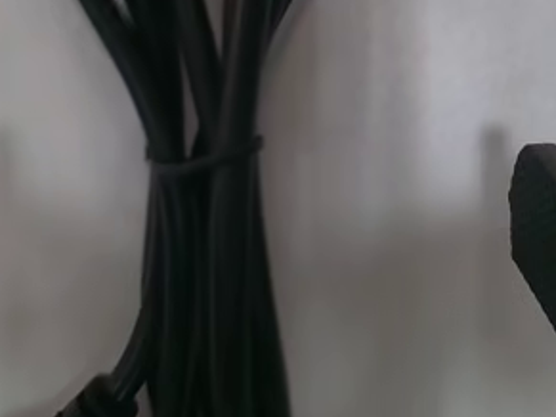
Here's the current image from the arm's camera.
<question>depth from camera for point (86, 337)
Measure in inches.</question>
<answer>7.9 in</answer>
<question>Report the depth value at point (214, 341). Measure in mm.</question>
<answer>174 mm</answer>
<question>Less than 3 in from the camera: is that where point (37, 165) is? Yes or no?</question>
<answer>no</answer>
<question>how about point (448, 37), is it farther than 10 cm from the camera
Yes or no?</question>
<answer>yes</answer>
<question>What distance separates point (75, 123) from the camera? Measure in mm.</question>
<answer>190 mm</answer>
